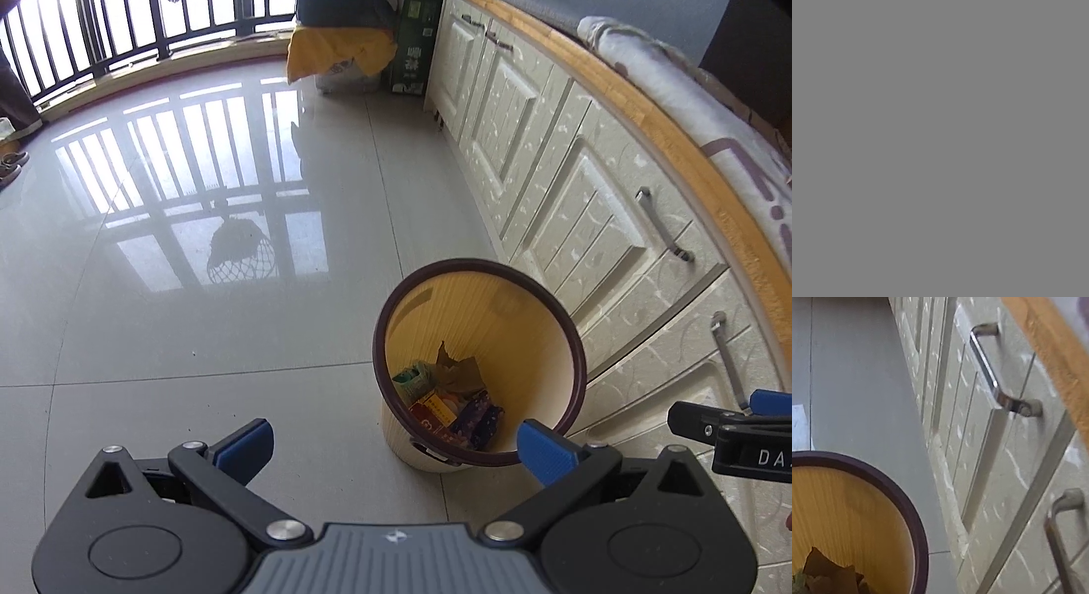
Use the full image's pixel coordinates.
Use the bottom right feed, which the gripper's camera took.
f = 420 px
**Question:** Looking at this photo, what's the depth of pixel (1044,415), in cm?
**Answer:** 26.6

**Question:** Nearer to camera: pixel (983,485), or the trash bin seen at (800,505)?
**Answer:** pixel (983,485)

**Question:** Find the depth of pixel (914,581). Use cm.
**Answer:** 34.7

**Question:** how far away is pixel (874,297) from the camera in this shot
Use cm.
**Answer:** 116.1

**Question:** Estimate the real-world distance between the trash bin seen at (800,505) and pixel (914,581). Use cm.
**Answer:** 19.8

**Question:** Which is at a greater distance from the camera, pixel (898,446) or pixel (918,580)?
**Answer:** pixel (898,446)

